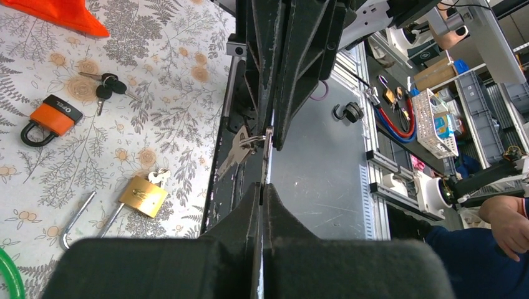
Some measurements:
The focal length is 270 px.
Question: Along the gripper's forward direction, how far do the fingertips have left to the orange padlock near column 55, row 116 in cm? Leave out the unit.
Answer: 19

Question: how far sideways is the orange padlock near column 55, row 116 from the tool tip
In cm, please. Leave out the unit. Positive means right.
Answer: -28

